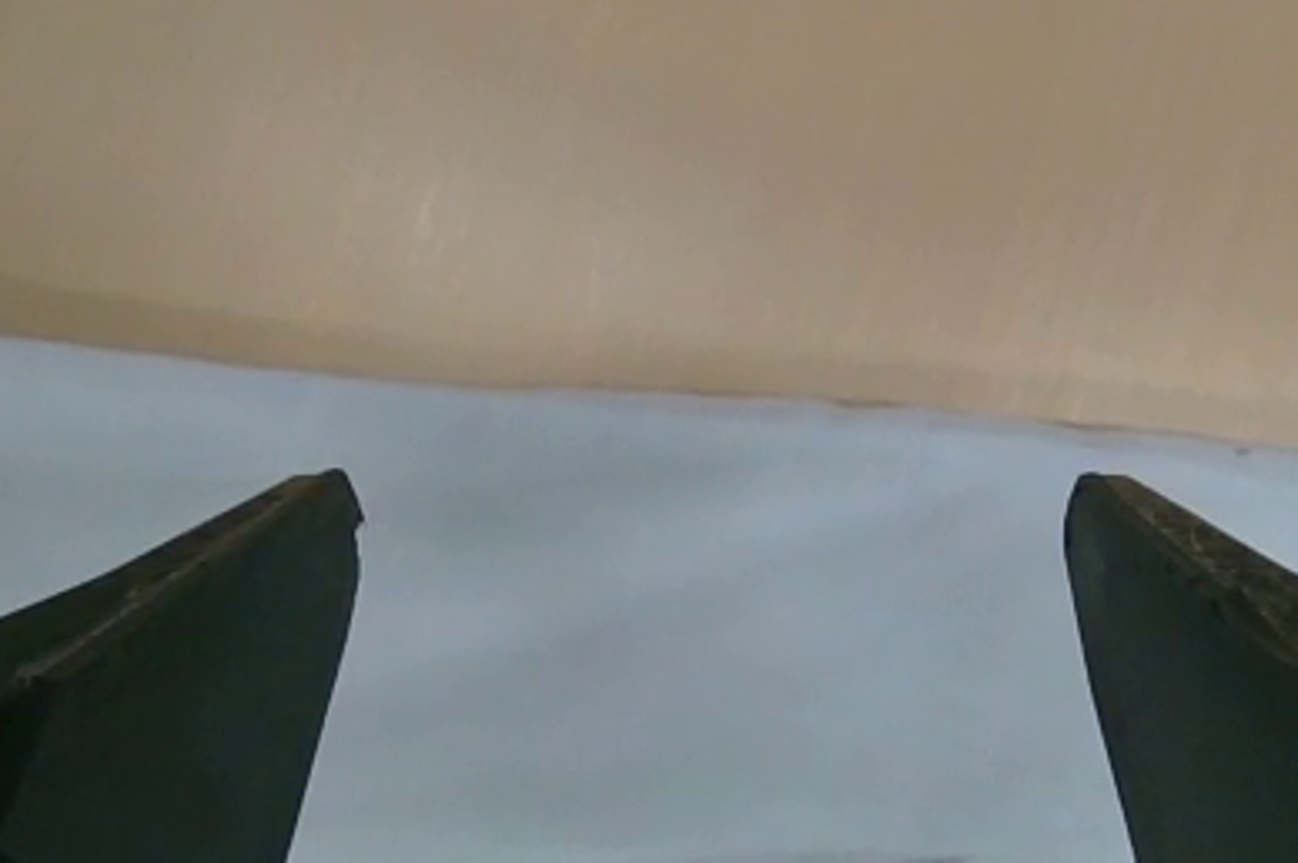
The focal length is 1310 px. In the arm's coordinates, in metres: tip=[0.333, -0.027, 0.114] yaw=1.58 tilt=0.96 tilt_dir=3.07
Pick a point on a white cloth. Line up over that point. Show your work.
White cloth: at (710, 827)
Spot straight below the gripper: (672, 482)
Gap right in the picture: about 0.006 m
Gap up in the picture: about -0.064 m
Picture right, in the arm's axes = (cos(yaw), sin(yaw)) = (cos(1.58), sin(1.58)) = (-0.009, 1.000)
Picture up, in the arm's axes = (-sin(yaw), cos(yaw)) = (-1.000, -0.009)
Move = gap right * picture right + gap up * picture up = 0.006 * (-0.009, 1.000) + (-0.064) * (-1.000, -0.009) = (0.064, 0.007) m
Target = tip + move = (0.333, -0.027) + (0.064, 0.007) = (0.397, -0.020) m
Distance to move = sqrt(0.064^2 + 0.007^2) = 0.064 m
Lined up to begin with (within 0.02 m)? 0.064 >= 0.02, so no
